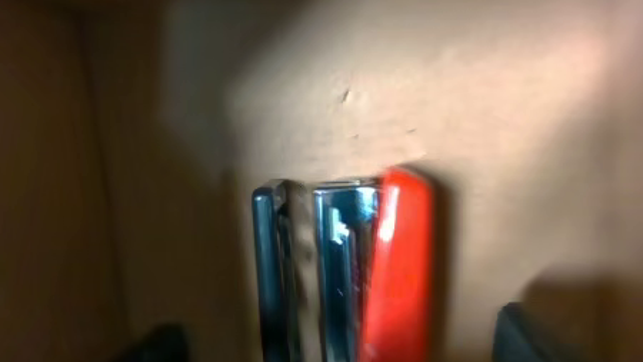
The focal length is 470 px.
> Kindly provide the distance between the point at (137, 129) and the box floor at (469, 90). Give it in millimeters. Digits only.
86
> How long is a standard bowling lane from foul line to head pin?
It is 60 feet, or about 18.3 metres, from the foul line to the head pin.
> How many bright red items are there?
Just one
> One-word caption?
Objects
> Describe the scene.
A bright red object and shiny dark blue pieces sit side by side on a tan, cardboard-like surface. The left side is in dark brown shadow, and the image is blurry. Dark, out-of-focus shapes, probably the gripper's fingers, show at the bottom corners.
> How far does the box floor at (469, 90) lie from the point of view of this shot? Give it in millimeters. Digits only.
115
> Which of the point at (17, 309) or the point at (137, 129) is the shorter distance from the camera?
point at (17, 309)
